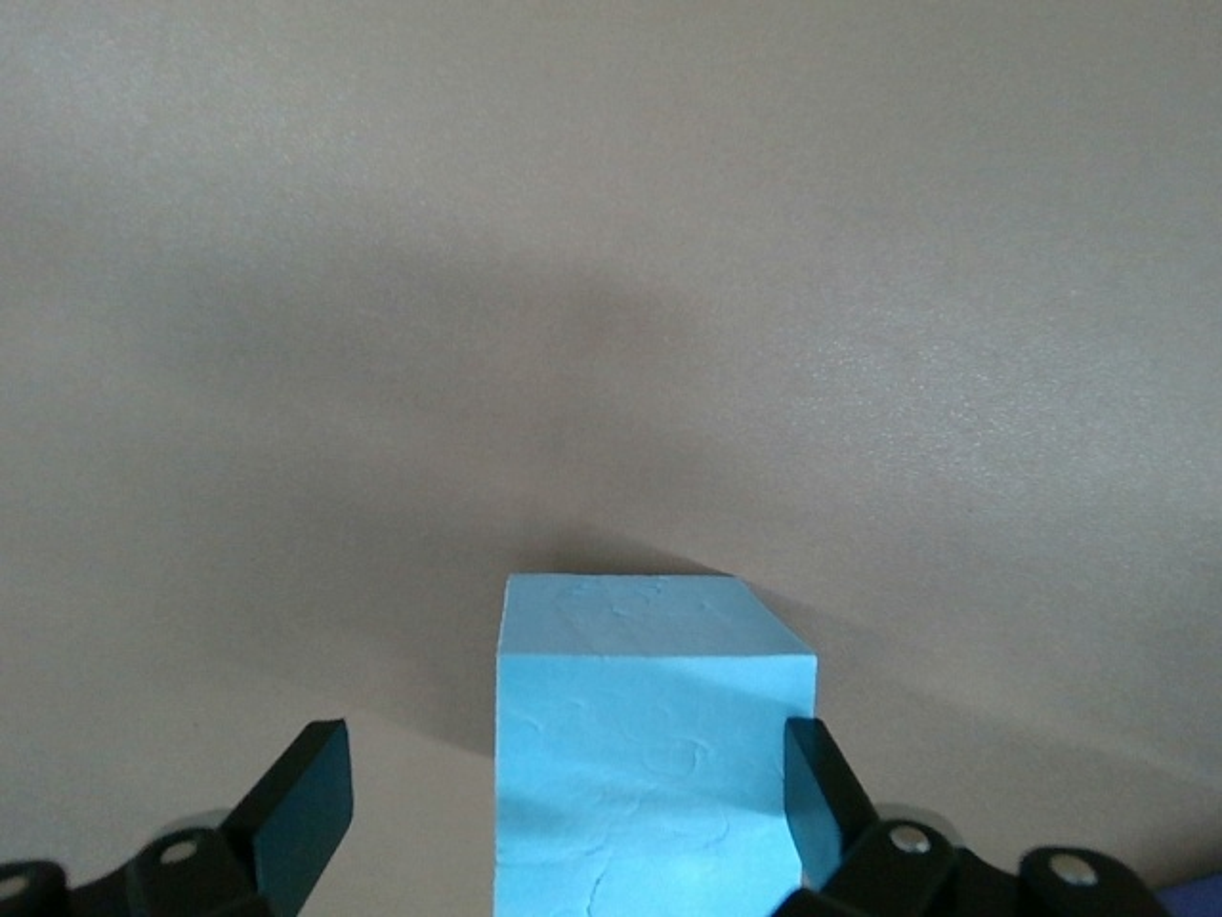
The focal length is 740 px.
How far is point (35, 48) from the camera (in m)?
0.188
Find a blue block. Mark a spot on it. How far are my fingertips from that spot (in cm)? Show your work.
Where the fingertips would meet: at (567, 730), depth ≈ 16.4 cm
Blue block: at (652, 688), depth ≈ 14.1 cm
Ahead = object depth − fingertip depth = 14.1 − 16.4 = -2.3 cm
Right of the fingertips ≈ 1.8 cm
Down from the fingertips ≈ -1.6 cm
Distance = √(ahead² + right² + down²) = √((-2.3)² + 1.8² + (-1.6)²) = 3.3 cm
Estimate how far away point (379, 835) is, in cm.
21.5
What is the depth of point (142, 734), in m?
0.213
